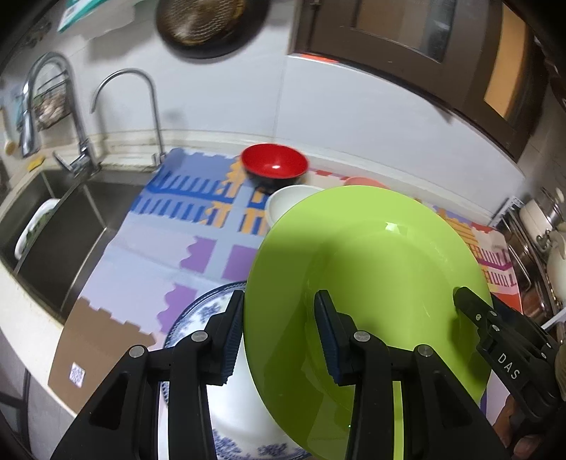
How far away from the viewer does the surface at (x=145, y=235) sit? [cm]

29.4 cm or so.

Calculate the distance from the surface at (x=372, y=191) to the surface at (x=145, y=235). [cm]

Around 31.7 cm.

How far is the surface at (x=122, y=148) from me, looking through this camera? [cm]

Roughly 43.2 cm from the viewpoint.

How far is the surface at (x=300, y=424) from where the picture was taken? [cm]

7.8 cm or so.

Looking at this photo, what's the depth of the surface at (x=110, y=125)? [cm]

Depth: 39.1 cm.

